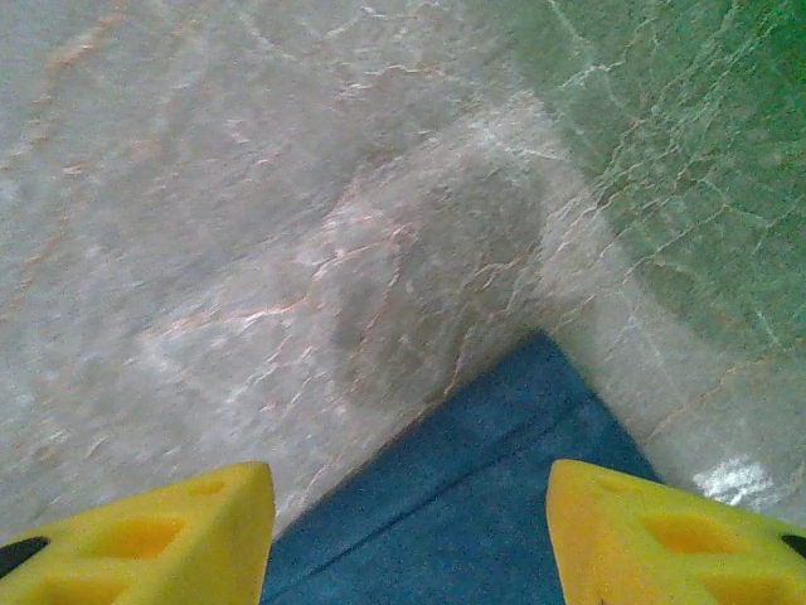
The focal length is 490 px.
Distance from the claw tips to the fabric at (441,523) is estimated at 51 millimeters.
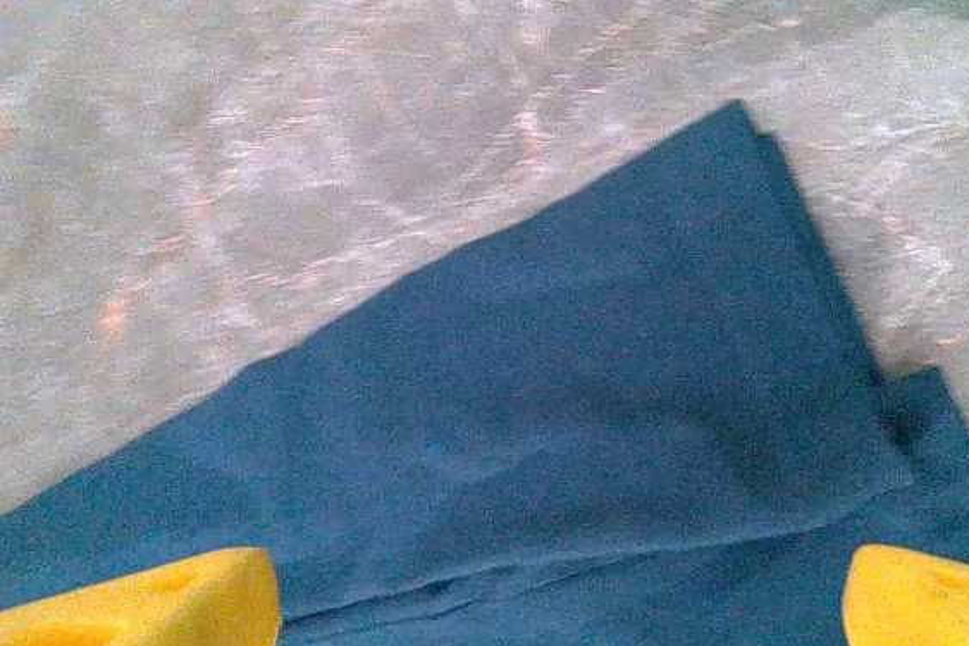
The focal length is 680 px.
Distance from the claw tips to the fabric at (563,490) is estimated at 114 millimeters.
